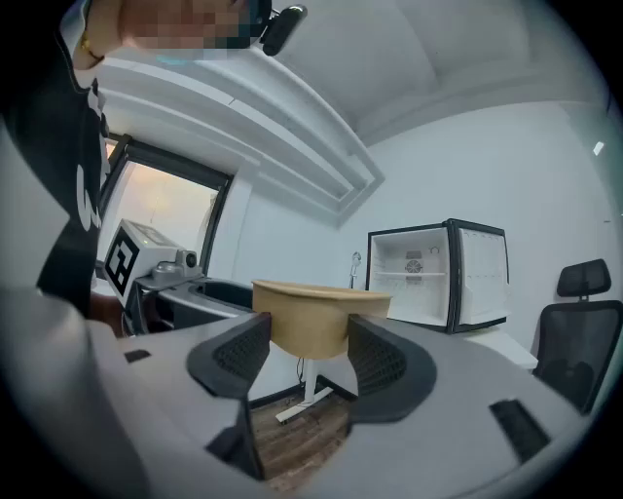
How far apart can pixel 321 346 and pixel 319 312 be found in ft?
0.09

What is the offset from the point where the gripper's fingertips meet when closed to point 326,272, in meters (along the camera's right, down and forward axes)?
(0.133, 0.183, 1.180)

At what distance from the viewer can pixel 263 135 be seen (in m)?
0.90

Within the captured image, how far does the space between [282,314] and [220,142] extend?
3.597ft

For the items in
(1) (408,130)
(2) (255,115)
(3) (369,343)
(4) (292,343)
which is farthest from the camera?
(1) (408,130)

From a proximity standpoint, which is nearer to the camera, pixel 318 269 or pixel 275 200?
pixel 275 200

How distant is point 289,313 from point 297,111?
178.4 cm

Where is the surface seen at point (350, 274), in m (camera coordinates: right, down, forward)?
(0.292, 0.216, 1.084)

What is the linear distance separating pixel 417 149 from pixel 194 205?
6.082 ft

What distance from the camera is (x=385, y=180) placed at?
46.25 inches

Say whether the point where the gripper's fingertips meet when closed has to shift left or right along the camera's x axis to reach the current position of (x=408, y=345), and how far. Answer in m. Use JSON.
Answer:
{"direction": "right", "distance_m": 0.047}

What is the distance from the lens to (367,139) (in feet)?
4.74

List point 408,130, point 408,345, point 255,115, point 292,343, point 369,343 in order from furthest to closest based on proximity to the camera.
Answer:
point 408,130 → point 255,115 → point 292,343 → point 369,343 → point 408,345

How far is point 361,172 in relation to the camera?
55.39 inches

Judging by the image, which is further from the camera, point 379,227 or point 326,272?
point 326,272

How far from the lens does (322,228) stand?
52.03 inches

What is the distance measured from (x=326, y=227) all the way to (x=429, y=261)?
883 mm

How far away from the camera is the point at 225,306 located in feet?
0.34

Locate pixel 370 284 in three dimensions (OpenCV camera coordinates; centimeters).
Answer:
(30.4, 20.1, 73.0)

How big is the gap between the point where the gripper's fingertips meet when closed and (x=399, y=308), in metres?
0.90

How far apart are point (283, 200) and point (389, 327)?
3.660 feet

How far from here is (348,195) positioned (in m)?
1.46

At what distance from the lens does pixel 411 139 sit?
3.426 ft

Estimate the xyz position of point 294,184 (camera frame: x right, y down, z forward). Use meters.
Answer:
(-0.148, -0.506, 1.159)

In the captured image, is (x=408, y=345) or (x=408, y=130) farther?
(x=408, y=130)

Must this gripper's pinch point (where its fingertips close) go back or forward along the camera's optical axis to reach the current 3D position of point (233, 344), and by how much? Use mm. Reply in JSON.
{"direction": "back", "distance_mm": 52}

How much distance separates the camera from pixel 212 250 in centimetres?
75.8
